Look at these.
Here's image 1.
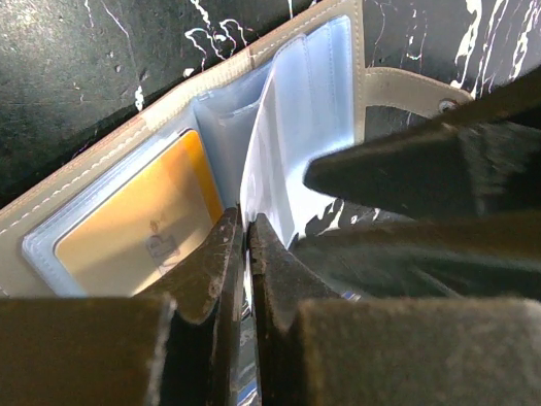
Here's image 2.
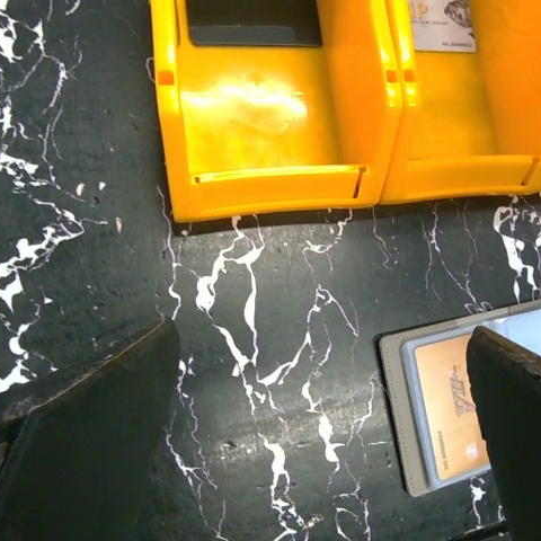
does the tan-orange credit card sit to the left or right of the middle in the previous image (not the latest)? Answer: Left.
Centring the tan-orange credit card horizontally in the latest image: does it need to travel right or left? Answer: Left.
